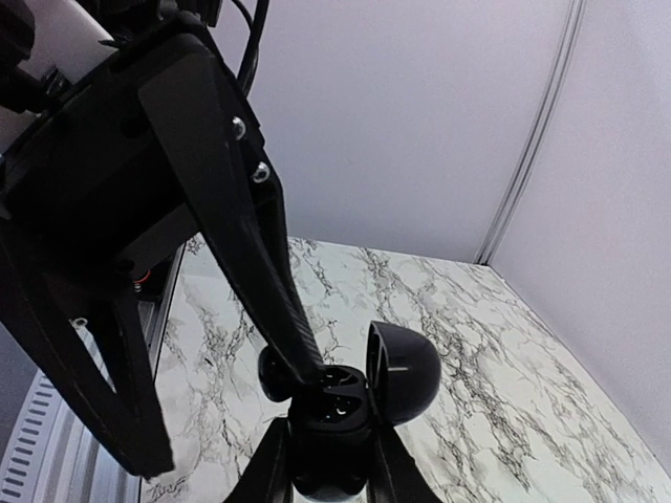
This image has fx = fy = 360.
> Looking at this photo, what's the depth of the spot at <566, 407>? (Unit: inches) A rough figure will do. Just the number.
17
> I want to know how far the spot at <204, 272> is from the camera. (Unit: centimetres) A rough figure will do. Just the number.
51
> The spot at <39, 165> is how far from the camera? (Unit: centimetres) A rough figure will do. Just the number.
7
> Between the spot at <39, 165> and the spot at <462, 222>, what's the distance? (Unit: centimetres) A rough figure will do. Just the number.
90
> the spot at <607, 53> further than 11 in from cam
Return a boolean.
True
